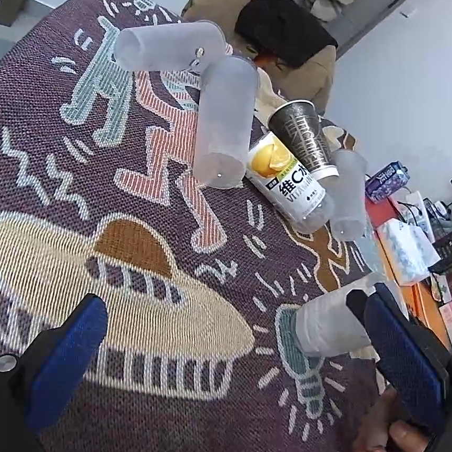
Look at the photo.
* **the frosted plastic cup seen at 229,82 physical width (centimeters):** 6.5
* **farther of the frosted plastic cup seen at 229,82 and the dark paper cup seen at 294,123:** dark paper cup
